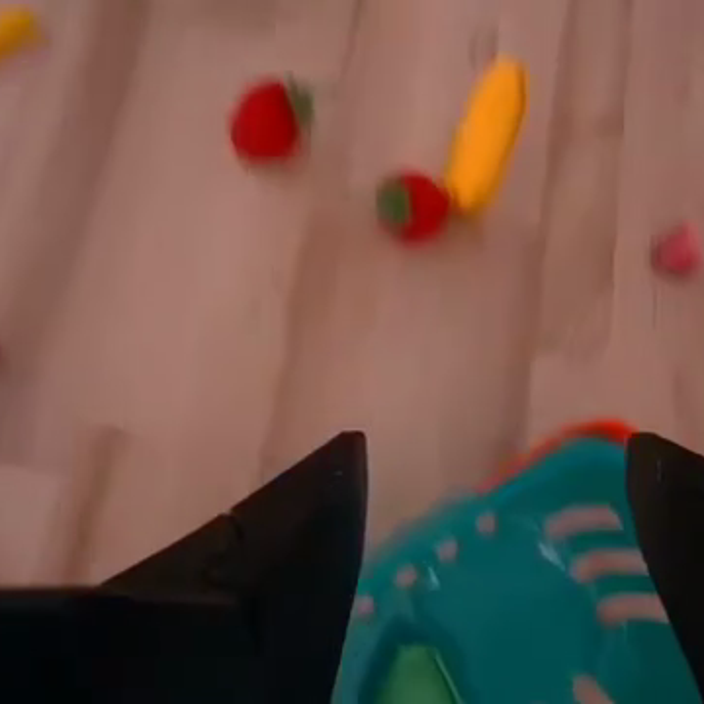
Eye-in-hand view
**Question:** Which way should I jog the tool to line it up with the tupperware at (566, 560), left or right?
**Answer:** right

